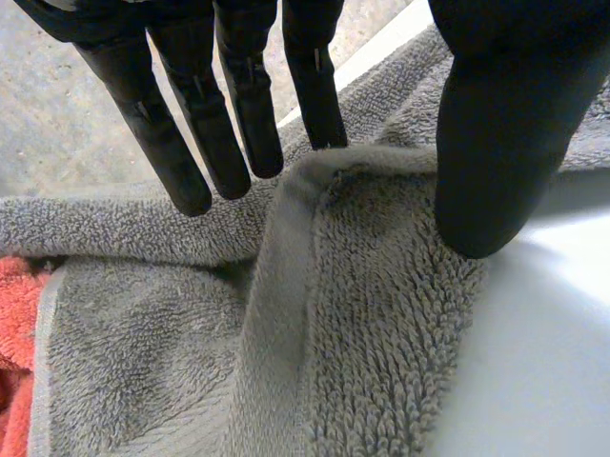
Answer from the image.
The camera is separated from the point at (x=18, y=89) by 41 centimeters.
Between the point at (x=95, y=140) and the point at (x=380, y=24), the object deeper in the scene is the point at (x=380, y=24).
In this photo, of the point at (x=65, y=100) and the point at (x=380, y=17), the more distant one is the point at (x=380, y=17).
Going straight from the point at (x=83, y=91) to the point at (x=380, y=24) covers 39 centimeters.
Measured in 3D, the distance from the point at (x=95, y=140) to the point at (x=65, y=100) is 5 centimeters.
